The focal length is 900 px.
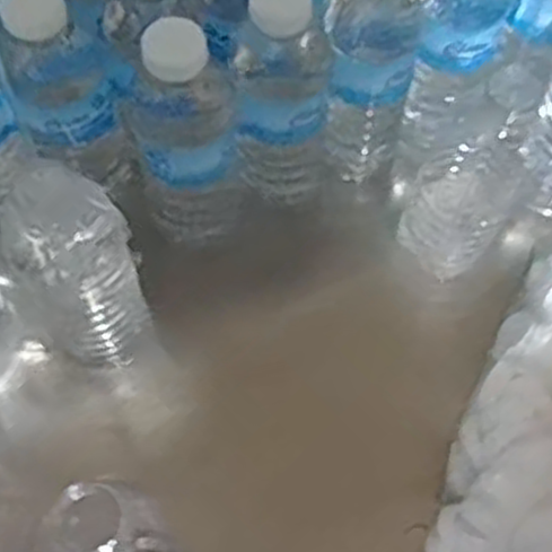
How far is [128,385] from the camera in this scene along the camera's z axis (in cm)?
55.4

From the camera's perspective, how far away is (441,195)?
0.577 metres

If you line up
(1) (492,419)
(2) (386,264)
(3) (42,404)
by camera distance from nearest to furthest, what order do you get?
(1) (492,419) < (3) (42,404) < (2) (386,264)

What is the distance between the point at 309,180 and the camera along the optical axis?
23.29 inches

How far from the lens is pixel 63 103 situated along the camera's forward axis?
1.674 feet

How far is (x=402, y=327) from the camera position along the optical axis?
0.639 meters

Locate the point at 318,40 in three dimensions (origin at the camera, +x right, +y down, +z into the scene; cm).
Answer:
(2.4, -12.8, 50.4)

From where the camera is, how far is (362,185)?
62.3 centimetres

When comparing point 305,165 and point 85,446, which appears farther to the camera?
point 305,165

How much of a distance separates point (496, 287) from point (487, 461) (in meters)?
0.171

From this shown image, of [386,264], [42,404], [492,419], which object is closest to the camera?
[492,419]

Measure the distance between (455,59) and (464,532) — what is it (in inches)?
10.74

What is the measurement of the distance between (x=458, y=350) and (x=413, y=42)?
8.88 inches

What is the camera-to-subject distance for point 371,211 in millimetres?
629

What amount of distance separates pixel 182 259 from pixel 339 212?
114 millimetres

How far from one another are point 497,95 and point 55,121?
0.903 ft

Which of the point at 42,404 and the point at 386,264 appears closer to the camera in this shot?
the point at 42,404

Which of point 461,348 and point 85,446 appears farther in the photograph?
point 461,348

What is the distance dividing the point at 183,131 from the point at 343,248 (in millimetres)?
181

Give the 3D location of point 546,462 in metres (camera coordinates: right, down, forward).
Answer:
(0.146, 0.100, 0.477)

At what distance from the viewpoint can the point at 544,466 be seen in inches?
18.71

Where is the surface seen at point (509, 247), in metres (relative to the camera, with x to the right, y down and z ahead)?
(0.158, -0.019, 0.607)

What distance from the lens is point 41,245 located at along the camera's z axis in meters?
0.568
